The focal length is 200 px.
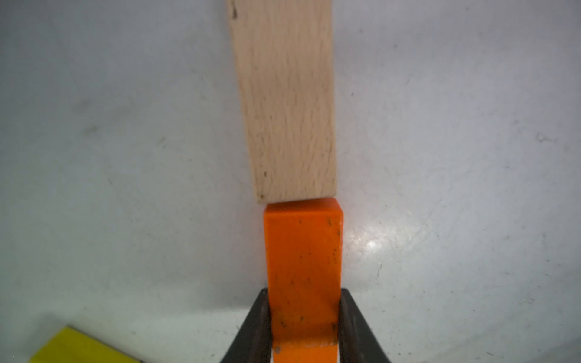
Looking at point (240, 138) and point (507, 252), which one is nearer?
point (240, 138)

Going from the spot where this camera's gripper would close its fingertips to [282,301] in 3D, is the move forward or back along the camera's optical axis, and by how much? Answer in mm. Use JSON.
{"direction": "back", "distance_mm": 17}

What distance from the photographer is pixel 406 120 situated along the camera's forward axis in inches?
3.02

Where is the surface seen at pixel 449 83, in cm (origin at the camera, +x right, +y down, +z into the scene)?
(5.4, -3.4, 7.4)

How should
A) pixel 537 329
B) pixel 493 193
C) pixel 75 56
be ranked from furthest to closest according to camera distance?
1. pixel 537 329
2. pixel 493 193
3. pixel 75 56

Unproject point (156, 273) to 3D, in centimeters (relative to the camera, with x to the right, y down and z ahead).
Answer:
(-6.1, 3.7, 8.7)

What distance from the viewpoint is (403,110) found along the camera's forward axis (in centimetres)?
7.6

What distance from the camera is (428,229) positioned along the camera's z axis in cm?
9.1

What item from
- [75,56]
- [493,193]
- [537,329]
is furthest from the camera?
[537,329]

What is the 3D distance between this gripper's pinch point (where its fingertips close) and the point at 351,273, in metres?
0.026

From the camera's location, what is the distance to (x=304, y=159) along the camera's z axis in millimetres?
66

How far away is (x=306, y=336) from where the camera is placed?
0.274 feet

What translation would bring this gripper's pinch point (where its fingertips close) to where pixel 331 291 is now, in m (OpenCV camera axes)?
(0.012, -0.011, -0.017)

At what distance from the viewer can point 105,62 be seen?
65 mm

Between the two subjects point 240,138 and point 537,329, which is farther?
point 537,329

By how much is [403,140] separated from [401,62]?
0.026 meters

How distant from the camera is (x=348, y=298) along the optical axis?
86 millimetres

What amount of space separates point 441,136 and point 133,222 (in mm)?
124

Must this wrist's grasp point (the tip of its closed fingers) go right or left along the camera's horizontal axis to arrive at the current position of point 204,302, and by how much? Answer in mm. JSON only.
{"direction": "left", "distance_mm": 44}

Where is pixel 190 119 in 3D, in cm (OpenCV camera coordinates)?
(-3.8, -2.1, 7.1)

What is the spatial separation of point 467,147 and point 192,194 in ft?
0.359

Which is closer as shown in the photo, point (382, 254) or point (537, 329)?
point (382, 254)

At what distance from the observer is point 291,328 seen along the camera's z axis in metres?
0.082

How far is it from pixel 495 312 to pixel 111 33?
19.9cm

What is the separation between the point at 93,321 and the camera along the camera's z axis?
9.1 cm

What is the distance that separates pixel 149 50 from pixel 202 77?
1.7 centimetres

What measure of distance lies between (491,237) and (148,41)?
0.154m
